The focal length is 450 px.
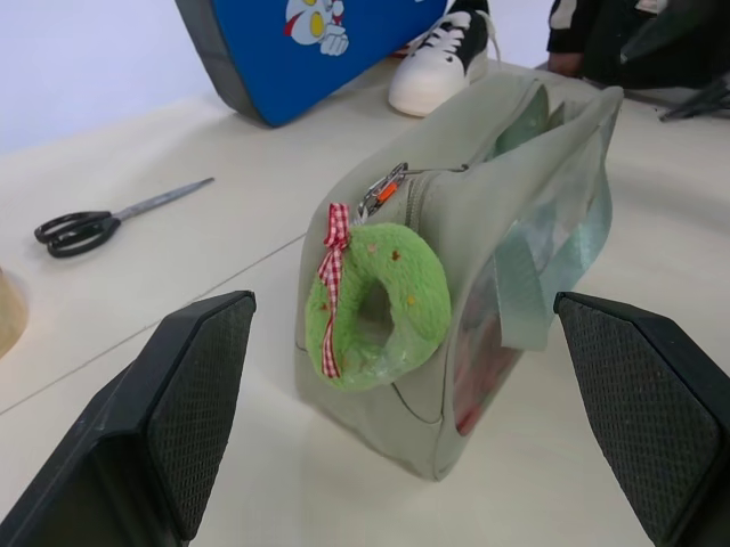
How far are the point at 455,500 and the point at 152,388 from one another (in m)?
0.206

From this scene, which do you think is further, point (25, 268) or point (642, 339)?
point (25, 268)

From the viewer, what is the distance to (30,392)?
0.926 feet

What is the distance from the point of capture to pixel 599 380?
0.283 feet

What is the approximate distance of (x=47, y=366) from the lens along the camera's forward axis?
11.81 inches

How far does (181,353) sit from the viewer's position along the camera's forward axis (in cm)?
6.9

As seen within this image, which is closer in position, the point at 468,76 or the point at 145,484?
the point at 145,484

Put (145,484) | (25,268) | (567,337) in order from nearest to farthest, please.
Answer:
(145,484)
(567,337)
(25,268)

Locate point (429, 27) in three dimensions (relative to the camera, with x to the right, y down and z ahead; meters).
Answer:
(0.095, -0.363, 0.653)

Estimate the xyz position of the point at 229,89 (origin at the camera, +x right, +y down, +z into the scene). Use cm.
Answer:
(-16.5, -22.9, 54.9)

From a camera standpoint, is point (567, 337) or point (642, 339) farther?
point (567, 337)

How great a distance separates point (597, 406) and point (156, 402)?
7.8 cm

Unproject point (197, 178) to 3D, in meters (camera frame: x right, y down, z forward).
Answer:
(-0.180, -0.105, 0.485)

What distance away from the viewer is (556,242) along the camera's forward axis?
0.218 m

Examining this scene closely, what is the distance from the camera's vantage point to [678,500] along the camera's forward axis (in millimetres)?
64

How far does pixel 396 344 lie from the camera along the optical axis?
161mm

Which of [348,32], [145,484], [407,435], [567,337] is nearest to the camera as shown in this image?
[145,484]

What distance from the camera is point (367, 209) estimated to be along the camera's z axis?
181 mm

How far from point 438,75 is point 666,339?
0.571m

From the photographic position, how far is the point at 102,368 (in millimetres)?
297

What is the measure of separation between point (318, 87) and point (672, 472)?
1.923ft

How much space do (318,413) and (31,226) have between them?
1.142 ft

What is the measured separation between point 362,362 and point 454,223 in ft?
0.205
